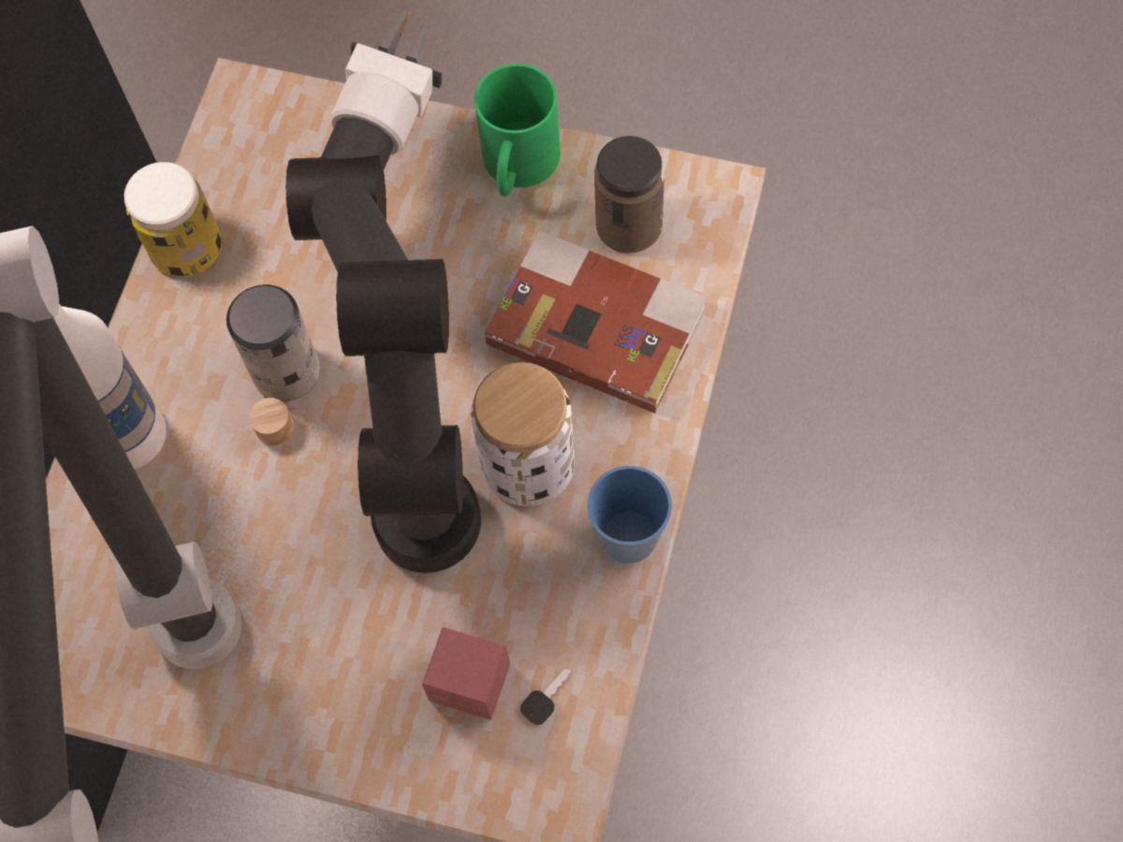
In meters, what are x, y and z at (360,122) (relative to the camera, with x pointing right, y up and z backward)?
(-0.185, 0.276, -1.544)

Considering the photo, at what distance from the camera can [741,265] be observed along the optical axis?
5.422 ft

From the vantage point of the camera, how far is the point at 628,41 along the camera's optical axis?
9.422ft

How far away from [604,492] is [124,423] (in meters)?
0.435

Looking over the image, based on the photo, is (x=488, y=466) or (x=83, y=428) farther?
(x=488, y=466)

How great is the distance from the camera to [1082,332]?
262.2cm

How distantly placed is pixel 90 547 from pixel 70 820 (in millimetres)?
517

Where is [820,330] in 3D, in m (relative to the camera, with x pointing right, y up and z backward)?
(0.408, 0.142, -2.640)

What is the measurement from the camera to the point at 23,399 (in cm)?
106.9

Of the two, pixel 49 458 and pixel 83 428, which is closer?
pixel 83 428

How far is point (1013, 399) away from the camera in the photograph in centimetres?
258.1

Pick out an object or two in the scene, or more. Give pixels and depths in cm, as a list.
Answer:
- block (466, 673): 143.5 cm

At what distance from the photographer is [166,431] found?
5.250 ft

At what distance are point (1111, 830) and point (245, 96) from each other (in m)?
1.527

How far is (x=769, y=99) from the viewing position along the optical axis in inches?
110.82

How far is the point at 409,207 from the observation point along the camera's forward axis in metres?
1.690

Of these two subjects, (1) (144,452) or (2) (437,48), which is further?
(2) (437,48)

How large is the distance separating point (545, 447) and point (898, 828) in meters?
1.144
